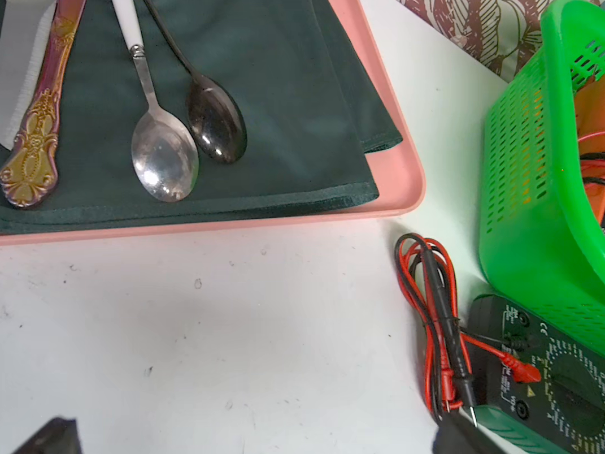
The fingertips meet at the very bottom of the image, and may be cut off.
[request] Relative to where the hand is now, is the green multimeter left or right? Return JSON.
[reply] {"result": "right"}
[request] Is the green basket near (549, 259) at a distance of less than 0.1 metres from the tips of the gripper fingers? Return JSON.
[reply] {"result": false}
